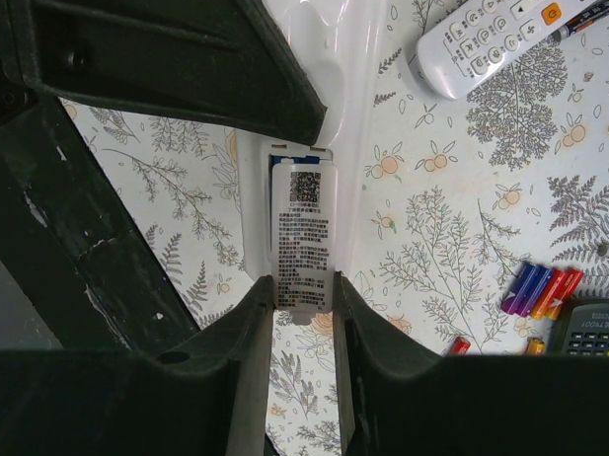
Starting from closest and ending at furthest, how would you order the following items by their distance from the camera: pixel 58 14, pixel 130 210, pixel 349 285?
pixel 58 14
pixel 349 285
pixel 130 210

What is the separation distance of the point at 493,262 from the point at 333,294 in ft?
0.682

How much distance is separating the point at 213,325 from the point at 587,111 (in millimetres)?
293

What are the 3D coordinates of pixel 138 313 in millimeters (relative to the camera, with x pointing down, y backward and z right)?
(73, -330, -142)

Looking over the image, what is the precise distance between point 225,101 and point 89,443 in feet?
0.343

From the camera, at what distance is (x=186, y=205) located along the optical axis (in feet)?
0.980

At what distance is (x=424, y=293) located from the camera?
12.10 inches

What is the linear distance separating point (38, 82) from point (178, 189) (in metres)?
0.196

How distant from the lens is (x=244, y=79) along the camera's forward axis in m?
0.114

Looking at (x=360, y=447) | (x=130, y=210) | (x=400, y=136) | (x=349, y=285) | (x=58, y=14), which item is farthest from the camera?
(x=130, y=210)

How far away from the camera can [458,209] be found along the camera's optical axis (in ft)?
0.942

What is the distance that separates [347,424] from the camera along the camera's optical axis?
92mm

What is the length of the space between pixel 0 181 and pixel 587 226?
1.481ft

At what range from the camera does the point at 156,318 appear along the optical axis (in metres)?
0.331

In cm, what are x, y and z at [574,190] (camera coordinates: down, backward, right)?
(-2.8, -27.8, 19.7)

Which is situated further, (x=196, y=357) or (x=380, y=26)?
(x=380, y=26)

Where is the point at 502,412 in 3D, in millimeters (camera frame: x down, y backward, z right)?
(15, -31, 16)

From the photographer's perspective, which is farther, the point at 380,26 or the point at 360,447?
the point at 380,26

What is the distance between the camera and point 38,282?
32.5cm

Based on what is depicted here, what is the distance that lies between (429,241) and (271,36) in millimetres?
225

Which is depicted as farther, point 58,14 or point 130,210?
point 130,210

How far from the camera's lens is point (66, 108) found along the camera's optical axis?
0.930 feet

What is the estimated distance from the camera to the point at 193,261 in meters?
0.311
